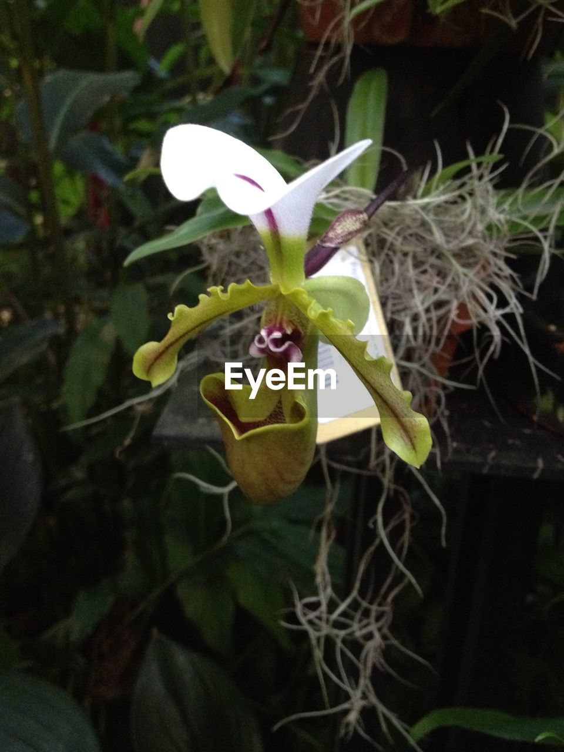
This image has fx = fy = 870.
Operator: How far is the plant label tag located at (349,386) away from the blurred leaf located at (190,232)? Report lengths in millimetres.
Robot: 61 millimetres
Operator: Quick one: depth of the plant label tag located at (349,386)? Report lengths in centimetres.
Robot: 21.5 centimetres
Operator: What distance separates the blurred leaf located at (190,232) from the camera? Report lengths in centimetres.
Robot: 23.4 centimetres
